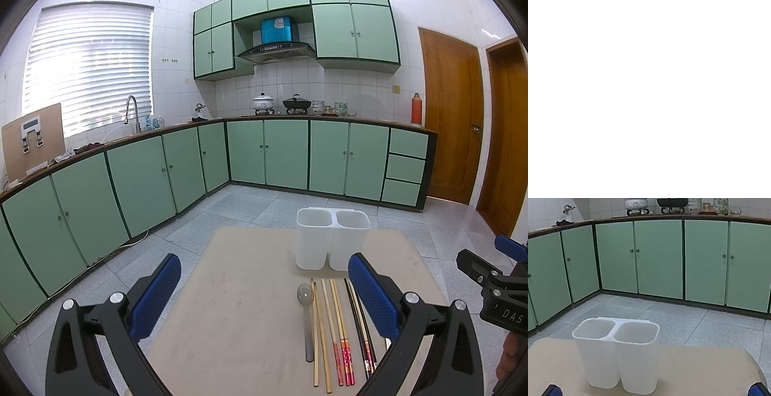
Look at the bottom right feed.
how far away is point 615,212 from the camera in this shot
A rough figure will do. roughly 9 ft
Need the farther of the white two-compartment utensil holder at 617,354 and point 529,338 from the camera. point 529,338
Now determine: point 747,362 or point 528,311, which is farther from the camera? point 528,311
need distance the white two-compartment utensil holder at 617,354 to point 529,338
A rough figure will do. roughly 5 ft
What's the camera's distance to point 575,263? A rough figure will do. roughly 7 ft
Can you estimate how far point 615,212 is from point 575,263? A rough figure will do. roughly 3 ft
